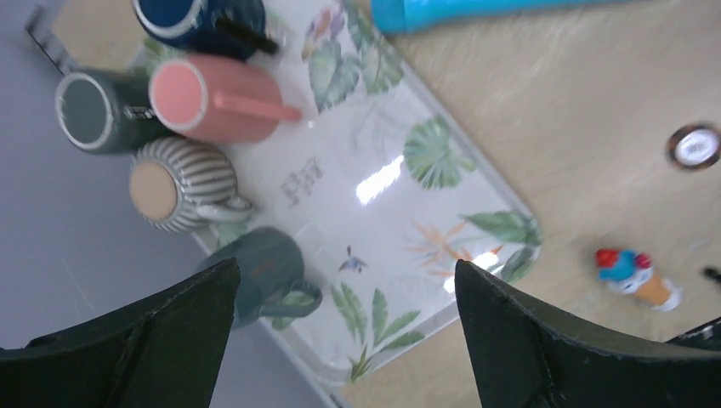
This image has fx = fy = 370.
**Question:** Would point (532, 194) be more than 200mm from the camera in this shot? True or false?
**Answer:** True

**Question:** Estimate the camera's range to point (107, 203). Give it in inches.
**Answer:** 17.4

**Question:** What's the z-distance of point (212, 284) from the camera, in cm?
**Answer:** 12.0

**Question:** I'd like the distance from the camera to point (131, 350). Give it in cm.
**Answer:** 7.8

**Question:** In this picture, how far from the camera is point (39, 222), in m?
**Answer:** 0.370

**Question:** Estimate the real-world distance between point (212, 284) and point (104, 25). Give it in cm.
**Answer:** 47.6

